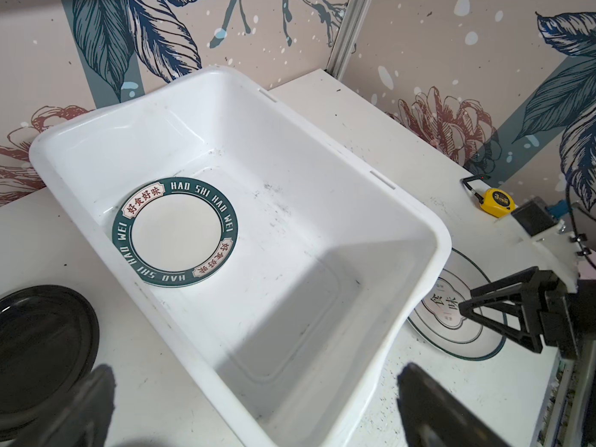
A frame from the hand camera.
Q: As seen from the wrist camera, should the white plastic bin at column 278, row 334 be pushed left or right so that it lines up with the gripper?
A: left
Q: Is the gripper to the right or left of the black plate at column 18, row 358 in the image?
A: right
